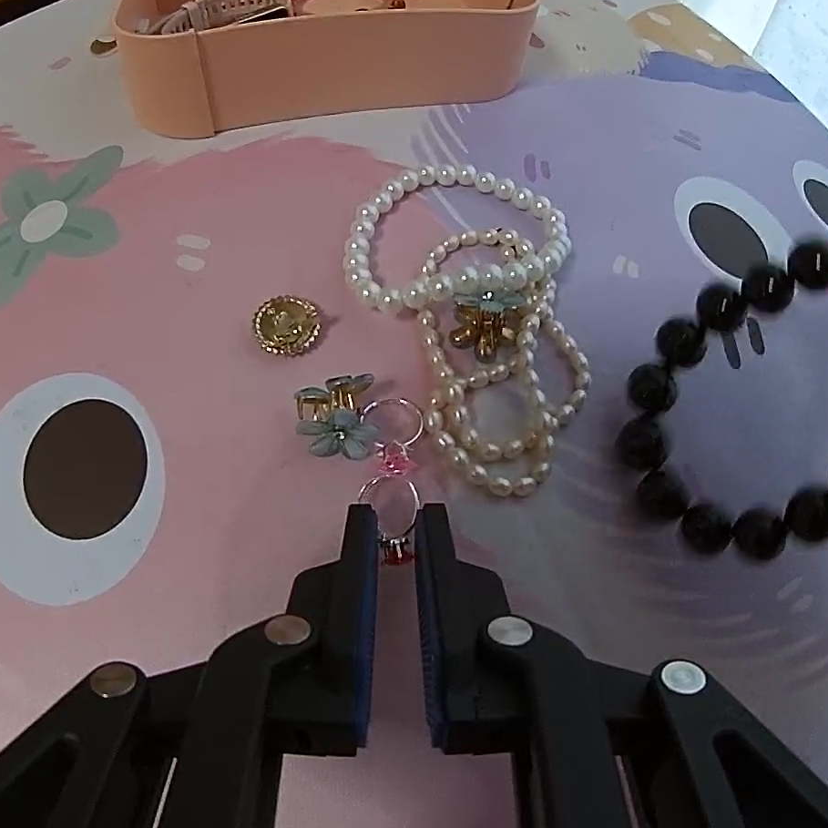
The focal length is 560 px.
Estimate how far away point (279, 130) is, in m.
0.203
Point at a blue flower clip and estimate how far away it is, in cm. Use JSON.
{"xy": [336, 425], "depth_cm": 14.8}
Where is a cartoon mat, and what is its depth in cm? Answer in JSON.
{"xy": [25, 330], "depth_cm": 15.9}
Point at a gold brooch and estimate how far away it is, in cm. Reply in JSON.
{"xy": [286, 327], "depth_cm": 16.2}
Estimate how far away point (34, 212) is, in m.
0.182
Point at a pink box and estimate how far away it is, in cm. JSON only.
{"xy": [334, 66], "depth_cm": 18.7}
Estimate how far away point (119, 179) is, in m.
0.190
